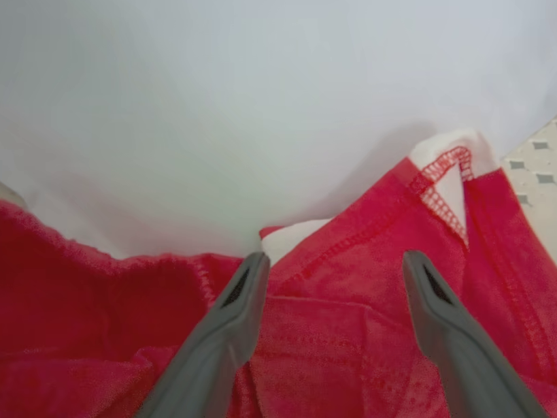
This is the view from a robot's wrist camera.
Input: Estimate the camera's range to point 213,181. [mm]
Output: 160
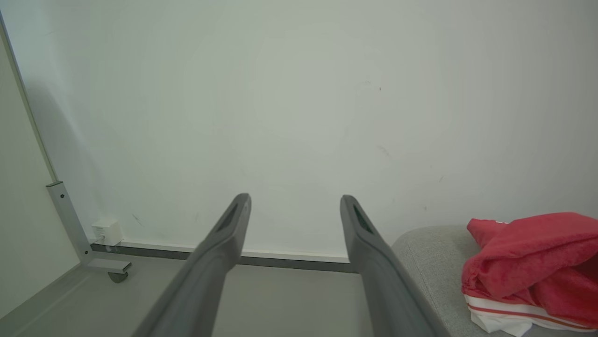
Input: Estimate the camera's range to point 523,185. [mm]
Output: 597
